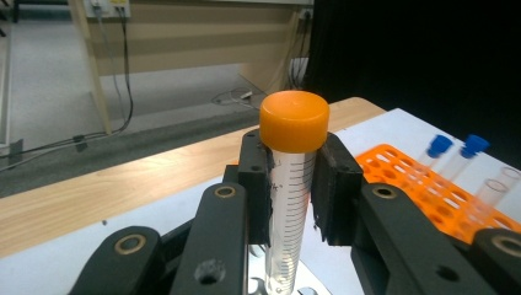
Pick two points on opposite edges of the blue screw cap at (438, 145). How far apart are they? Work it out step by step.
Real size ~ 2.2 cm
Opposite edges: (429, 155), (446, 138)
Apparent size = sqrt((446 - 429)**2 + (155 - 138)**2) = 24 px
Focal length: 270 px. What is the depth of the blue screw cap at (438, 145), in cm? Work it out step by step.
Depth = focal length * real size / apparent size = 270 * 2.2 / 24 = 24.8 cm
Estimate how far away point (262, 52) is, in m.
1.76
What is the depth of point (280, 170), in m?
0.09
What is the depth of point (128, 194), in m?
0.33
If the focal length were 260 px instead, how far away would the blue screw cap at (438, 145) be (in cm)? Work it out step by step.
Depth = focal length * real size / apparent size = 260 * 2.2 / 24 = 23.8 cm
